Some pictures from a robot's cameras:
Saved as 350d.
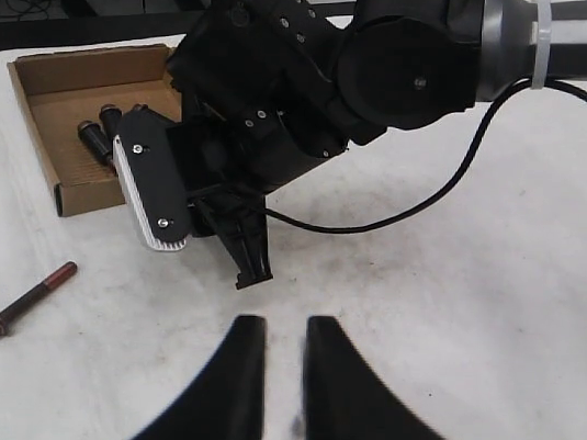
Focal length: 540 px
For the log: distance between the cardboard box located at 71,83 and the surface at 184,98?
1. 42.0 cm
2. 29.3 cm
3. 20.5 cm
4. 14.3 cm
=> 3
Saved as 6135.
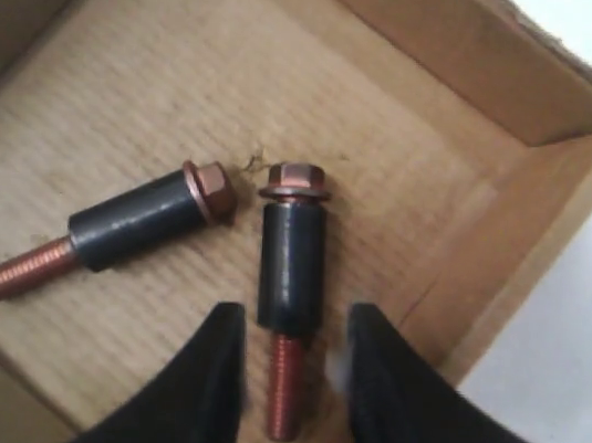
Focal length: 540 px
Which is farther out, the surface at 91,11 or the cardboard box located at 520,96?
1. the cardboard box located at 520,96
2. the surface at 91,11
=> 2
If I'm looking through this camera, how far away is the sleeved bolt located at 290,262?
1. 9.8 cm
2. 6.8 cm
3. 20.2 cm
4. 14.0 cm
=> 4
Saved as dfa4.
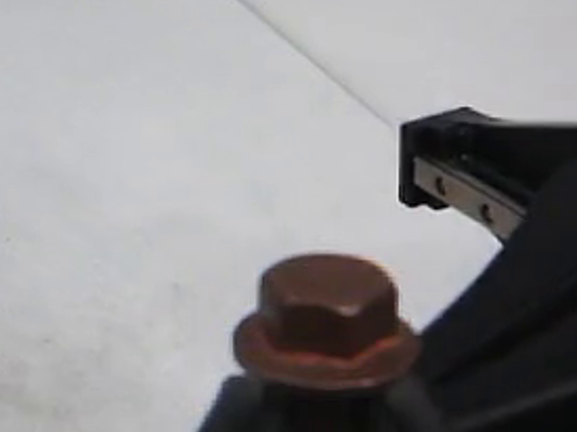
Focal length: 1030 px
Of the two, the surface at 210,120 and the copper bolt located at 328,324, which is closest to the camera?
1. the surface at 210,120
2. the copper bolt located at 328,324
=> 2
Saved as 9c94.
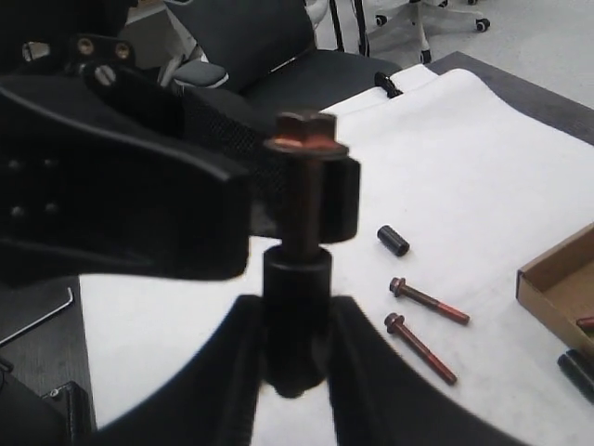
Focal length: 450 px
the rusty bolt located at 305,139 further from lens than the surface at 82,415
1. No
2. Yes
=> 1
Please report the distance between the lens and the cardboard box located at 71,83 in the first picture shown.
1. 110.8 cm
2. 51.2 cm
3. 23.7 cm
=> 2
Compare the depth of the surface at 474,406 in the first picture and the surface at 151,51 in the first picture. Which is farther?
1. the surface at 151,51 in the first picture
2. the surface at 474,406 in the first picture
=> 1
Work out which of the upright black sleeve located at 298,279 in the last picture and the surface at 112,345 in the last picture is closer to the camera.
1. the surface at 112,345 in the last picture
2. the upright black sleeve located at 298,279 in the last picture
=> 2
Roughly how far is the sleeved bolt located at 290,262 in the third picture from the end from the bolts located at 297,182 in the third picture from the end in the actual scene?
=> 2.1 cm
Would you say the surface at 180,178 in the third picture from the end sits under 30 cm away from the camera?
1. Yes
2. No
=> 1
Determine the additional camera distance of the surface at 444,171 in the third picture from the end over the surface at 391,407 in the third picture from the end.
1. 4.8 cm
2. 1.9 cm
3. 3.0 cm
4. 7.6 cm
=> 4
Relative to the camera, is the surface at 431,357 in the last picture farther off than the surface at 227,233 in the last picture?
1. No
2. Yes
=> 2
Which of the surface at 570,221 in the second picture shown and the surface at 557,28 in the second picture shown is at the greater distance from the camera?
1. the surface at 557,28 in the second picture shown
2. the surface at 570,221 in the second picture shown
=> 1
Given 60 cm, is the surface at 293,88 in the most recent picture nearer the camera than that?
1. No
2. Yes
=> 1
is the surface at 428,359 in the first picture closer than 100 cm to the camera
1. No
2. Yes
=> 2
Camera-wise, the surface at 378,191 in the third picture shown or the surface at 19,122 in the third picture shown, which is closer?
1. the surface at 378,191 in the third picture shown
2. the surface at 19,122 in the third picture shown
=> 2
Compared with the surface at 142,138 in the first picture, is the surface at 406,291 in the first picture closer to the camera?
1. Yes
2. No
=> 2
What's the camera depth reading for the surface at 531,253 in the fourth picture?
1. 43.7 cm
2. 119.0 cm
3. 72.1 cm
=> 1
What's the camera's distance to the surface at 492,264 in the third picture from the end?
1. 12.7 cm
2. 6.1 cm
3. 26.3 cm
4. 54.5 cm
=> 1
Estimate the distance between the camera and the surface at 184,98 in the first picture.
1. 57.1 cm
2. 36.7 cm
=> 2
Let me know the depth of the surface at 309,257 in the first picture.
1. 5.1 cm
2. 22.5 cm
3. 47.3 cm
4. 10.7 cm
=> 3
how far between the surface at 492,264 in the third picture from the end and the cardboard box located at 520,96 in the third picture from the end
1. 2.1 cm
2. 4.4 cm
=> 2
